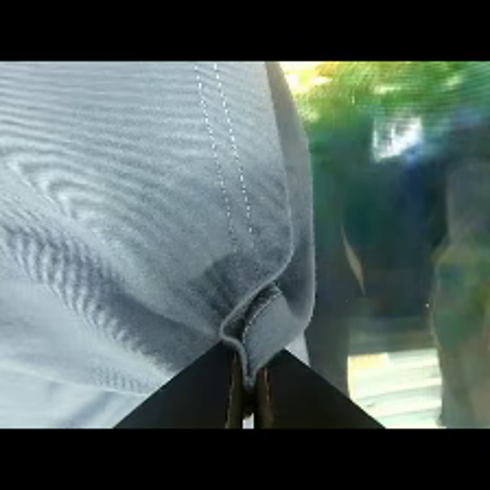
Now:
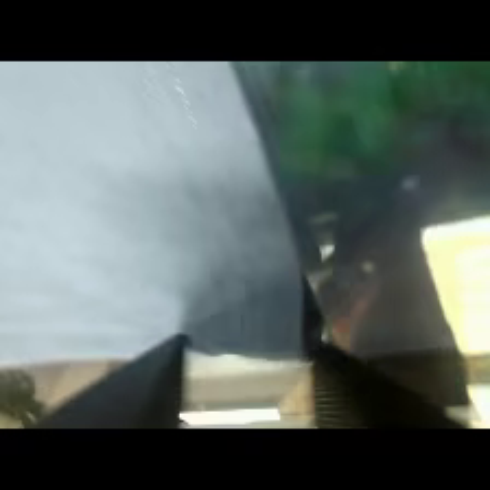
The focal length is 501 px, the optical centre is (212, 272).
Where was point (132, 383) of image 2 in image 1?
on the gripper
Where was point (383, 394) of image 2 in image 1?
on the gripper
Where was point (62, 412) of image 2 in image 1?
on the gripper
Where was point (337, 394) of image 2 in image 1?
on the gripper
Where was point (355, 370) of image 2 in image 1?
on the gripper
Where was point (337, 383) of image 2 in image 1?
on the gripper
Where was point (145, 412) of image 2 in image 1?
on the gripper
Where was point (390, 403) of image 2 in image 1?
on the gripper
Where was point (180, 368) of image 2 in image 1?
on the gripper
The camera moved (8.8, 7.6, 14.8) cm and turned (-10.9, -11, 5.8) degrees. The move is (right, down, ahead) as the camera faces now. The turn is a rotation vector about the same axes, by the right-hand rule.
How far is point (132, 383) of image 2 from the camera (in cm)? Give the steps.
Same point in image 1: it moves with the camera, so can't triangulate
Estimated depth ≈ 12.4 cm
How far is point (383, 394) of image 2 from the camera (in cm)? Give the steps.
Same point in image 1: it moves with the camera, so can't triangulate
Estimated depth ≈ 11.8 cm
